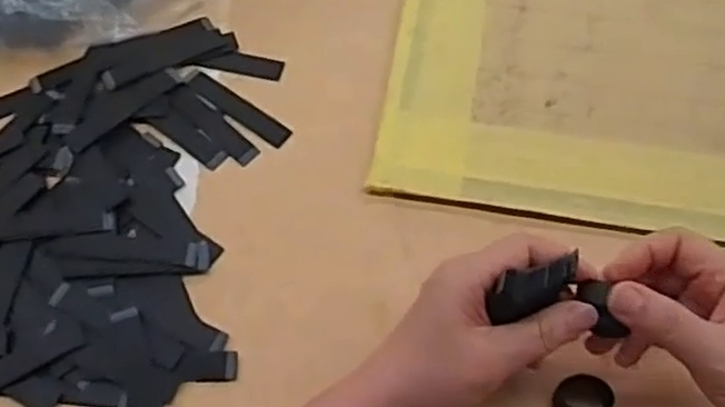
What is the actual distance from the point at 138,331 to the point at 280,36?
246 millimetres

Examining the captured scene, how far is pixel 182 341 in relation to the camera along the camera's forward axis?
0.488 metres

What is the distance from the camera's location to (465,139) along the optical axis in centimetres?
55.6

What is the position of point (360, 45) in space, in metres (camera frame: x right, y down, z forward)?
(-0.001, -0.118, 0.596)

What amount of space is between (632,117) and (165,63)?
34.0cm

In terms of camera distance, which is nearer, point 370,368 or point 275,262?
point 370,368

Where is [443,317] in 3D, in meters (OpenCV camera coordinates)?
(0.042, 0.059, 0.411)

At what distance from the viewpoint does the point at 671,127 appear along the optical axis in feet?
1.841

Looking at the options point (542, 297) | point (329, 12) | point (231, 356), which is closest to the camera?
point (542, 297)

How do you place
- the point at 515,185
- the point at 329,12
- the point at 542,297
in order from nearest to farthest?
the point at 542,297
the point at 515,185
the point at 329,12

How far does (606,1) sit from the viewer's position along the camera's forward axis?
60.6 cm

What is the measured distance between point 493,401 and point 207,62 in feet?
1.046

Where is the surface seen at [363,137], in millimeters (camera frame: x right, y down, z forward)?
(1, -47, 563)

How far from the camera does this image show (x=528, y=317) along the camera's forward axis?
40.8 cm

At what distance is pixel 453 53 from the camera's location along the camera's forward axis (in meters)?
0.589

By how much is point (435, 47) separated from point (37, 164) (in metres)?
0.292

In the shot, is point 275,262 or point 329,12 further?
point 329,12

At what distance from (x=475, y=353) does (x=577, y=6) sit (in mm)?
324

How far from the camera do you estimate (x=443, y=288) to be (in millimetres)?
417

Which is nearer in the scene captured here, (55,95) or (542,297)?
(542,297)

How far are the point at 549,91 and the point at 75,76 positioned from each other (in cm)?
34.4

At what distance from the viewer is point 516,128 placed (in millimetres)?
562

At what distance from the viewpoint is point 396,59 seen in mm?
588
